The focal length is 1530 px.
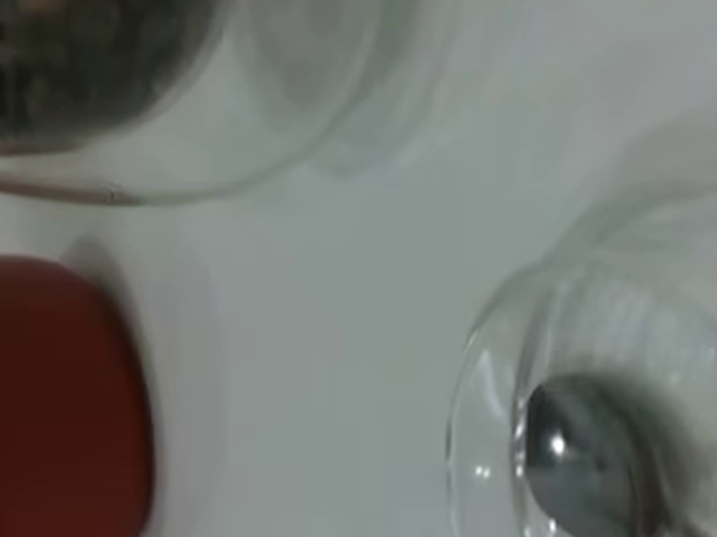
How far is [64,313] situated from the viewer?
396 mm

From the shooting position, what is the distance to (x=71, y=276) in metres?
0.413

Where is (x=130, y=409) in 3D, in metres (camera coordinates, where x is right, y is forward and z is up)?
(-0.059, 0.394, -0.036)

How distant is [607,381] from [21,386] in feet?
0.637

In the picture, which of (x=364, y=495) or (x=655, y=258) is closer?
(x=655, y=258)

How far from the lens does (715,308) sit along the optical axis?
8.13 inches

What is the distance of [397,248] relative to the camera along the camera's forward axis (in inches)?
10.95

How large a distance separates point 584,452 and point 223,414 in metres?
0.150

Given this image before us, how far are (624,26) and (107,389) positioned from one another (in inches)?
8.28

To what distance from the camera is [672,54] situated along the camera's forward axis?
0.210 meters

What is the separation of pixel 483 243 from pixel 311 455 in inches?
3.28

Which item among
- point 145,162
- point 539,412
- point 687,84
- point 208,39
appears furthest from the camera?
point 145,162

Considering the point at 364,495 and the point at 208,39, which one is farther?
the point at 364,495

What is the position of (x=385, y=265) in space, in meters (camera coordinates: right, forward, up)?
(0.005, 0.282, 0.000)

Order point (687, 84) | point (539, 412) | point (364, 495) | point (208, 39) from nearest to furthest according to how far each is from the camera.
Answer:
point (687, 84), point (539, 412), point (208, 39), point (364, 495)

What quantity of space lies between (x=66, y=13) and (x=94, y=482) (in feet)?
0.614

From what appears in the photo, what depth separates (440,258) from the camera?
0.871ft

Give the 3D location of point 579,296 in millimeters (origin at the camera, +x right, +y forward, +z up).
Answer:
(33, 232, -4)

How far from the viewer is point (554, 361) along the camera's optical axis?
23.9cm

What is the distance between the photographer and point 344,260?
29.6 cm

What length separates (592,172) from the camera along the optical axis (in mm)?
227

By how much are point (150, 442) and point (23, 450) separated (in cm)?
3.5

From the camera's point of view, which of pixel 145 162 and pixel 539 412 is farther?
pixel 145 162
